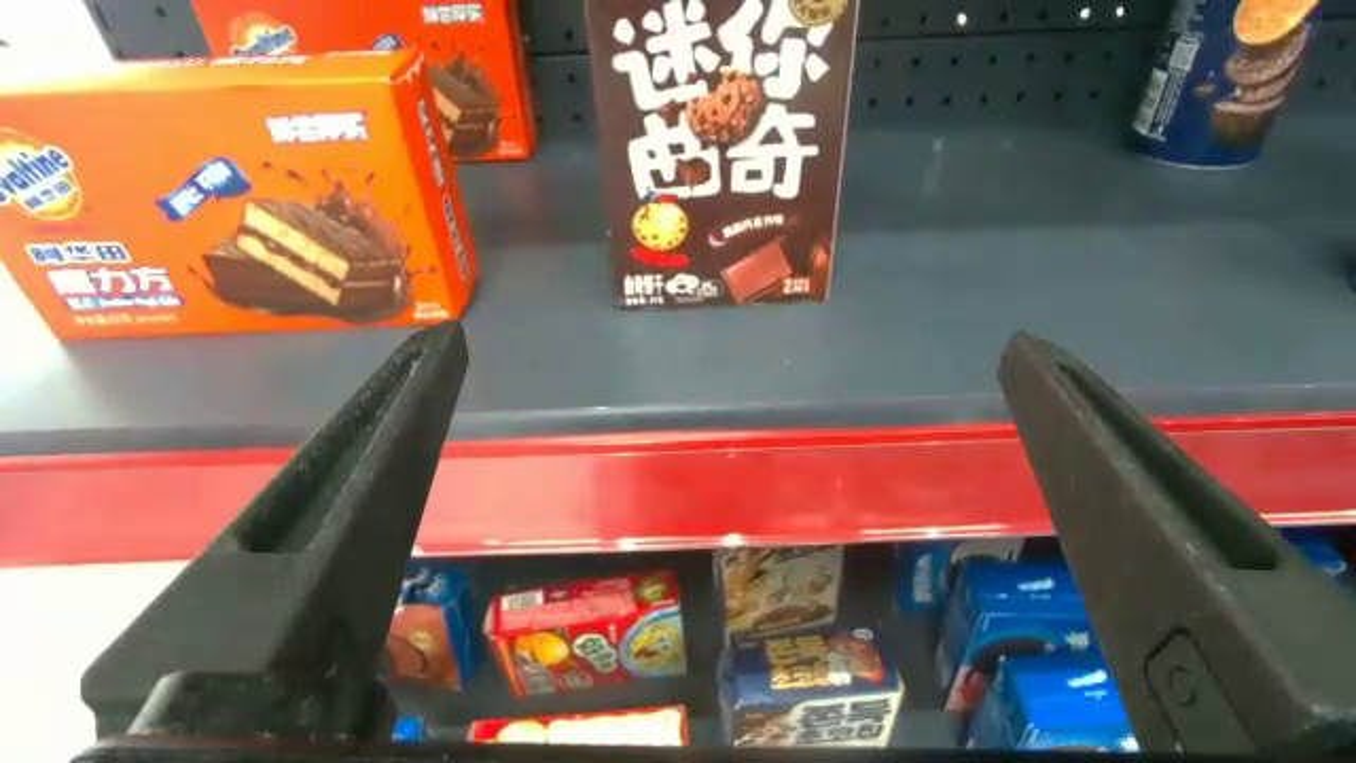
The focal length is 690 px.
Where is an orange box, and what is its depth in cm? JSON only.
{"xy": [234, 198], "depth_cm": 25.4}
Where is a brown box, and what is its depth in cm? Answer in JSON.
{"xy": [723, 73], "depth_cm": 23.2}
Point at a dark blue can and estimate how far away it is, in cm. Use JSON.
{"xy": [1236, 41], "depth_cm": 35.6}
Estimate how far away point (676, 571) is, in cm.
63.3
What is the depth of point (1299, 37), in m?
0.354
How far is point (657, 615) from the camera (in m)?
0.562
